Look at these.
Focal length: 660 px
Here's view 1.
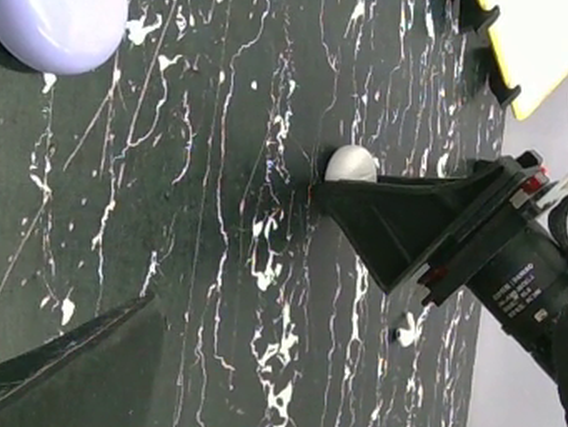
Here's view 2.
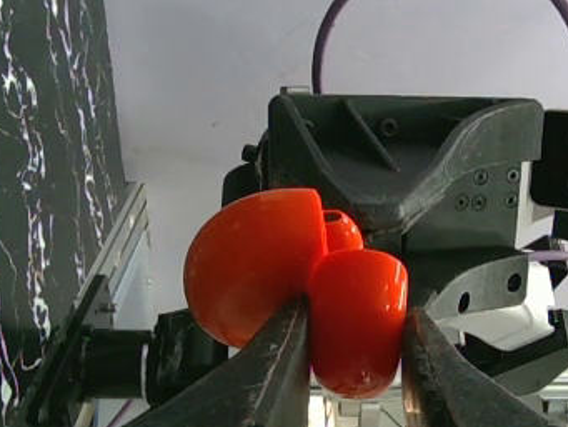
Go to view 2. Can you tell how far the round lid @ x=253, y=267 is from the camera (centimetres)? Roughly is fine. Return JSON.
{"answer_cm": 15}
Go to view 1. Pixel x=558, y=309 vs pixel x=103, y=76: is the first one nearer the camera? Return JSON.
{"answer": false}
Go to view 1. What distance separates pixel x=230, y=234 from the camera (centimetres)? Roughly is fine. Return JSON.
{"answer_cm": 33}
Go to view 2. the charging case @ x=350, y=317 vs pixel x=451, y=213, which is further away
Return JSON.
{"answer": "pixel x=451, y=213"}
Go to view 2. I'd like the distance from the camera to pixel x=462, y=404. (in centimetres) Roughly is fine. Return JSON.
{"answer_cm": 9}
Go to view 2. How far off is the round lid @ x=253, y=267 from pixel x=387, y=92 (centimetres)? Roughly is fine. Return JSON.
{"answer_cm": 64}
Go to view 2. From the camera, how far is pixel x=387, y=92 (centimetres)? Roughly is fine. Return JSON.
{"answer_cm": 76}
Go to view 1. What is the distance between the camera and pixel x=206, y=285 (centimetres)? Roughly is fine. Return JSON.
{"answer_cm": 32}
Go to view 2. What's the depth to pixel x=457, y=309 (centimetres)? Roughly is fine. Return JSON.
{"answer_cm": 22}
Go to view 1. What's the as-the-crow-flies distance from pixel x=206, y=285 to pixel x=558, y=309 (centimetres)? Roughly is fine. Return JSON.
{"answer_cm": 18}
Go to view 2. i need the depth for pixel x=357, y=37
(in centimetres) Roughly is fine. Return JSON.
{"answer_cm": 73}
